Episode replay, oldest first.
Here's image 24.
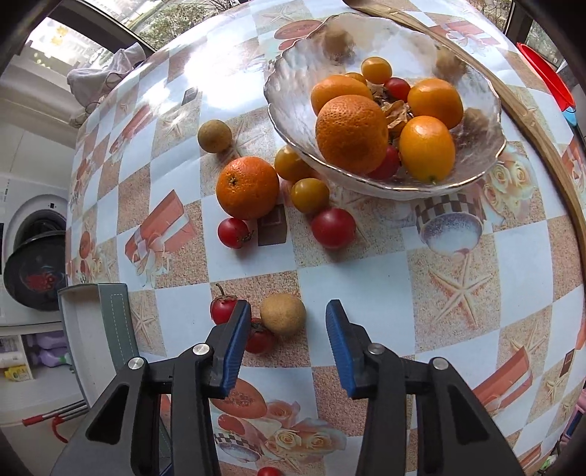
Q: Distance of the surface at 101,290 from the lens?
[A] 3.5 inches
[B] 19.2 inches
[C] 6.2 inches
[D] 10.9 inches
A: C
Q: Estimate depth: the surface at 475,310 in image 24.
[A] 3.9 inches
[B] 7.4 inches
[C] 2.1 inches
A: A
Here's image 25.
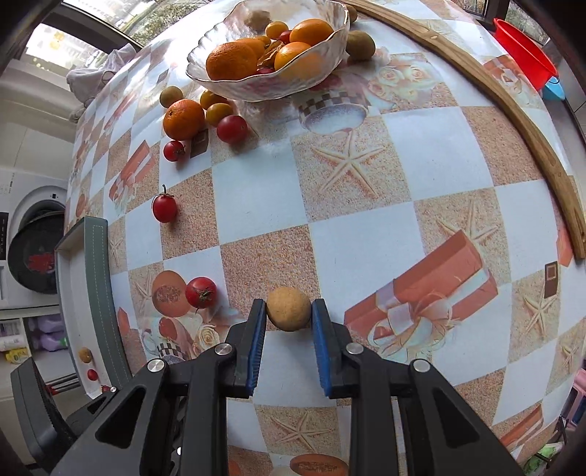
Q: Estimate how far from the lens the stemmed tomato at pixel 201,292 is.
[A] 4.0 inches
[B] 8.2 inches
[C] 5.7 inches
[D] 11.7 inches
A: C
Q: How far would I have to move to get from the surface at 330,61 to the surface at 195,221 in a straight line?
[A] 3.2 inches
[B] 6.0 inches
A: B
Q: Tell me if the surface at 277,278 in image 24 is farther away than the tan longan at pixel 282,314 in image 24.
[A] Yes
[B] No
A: A
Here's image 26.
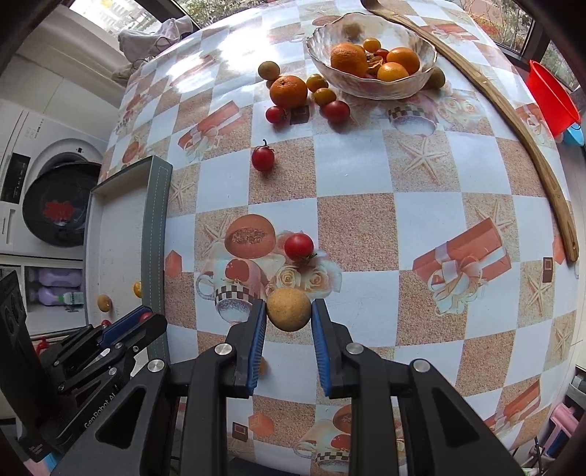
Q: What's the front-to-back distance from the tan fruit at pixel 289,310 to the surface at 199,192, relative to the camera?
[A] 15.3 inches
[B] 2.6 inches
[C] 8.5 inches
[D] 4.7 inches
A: D
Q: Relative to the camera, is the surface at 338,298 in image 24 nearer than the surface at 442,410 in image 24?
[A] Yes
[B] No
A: B
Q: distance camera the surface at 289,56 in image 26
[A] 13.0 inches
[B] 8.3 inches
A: B
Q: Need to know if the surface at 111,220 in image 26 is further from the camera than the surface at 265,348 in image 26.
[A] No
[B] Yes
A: B
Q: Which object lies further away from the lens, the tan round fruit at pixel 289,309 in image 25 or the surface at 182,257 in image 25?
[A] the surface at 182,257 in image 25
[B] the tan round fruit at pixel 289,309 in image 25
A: A
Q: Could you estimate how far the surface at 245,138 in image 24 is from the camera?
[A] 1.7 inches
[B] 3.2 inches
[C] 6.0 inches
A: C
